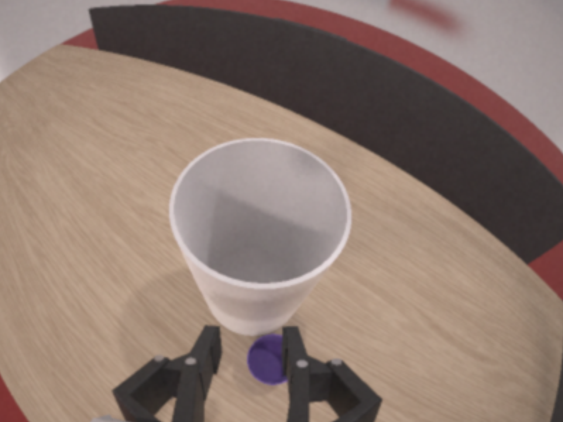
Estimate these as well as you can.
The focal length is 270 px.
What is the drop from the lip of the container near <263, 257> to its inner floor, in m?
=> 0.158
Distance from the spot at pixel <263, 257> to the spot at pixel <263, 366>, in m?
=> 0.120
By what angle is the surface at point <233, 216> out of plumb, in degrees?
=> 0
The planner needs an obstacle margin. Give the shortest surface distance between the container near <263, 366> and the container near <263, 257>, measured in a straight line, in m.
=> 0.005
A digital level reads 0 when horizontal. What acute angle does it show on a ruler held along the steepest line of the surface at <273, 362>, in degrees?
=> 0
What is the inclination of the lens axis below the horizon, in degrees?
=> 55
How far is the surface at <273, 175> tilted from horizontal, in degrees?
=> 90
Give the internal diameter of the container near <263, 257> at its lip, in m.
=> 0.097
